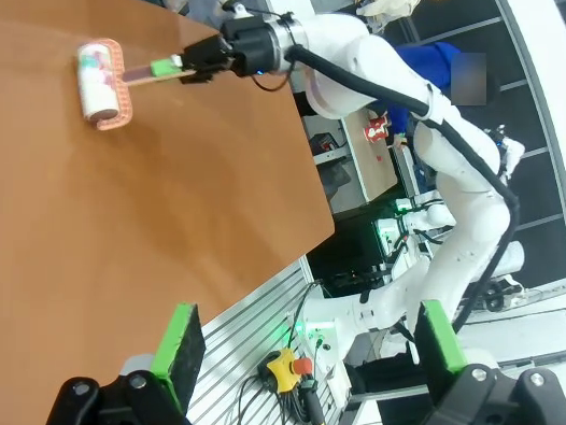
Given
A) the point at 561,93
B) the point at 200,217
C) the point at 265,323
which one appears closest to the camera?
the point at 200,217

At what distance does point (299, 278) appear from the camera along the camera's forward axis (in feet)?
3.562

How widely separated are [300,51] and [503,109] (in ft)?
12.140

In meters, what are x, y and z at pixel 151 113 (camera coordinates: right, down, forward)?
(-0.213, -0.157, 0.589)

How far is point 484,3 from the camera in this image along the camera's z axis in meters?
3.146

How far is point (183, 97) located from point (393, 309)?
69.5cm

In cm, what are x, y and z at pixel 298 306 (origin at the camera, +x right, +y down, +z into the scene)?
(4.1, 25.3, 103.6)

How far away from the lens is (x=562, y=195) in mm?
3233

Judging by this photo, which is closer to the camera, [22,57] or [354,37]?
[22,57]

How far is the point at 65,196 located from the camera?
16.21 inches

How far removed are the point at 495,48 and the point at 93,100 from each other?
3978 mm

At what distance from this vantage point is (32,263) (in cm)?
35.2

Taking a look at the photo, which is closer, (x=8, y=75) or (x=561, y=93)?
(x=8, y=75)

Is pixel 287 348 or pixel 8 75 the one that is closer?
pixel 8 75

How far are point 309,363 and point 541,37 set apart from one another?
12.260 ft

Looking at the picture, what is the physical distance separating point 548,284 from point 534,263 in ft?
0.989

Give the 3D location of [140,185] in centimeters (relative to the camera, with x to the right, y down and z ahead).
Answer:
(-20.4, -3.7, 53.2)

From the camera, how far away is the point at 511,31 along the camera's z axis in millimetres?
3144

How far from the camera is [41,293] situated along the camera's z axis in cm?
35.1

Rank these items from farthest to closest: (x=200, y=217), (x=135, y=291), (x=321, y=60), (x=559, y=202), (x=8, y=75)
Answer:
1. (x=559, y=202)
2. (x=200, y=217)
3. (x=321, y=60)
4. (x=135, y=291)
5. (x=8, y=75)

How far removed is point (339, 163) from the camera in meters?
2.385

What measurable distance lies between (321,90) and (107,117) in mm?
314

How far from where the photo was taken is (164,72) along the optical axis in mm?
499
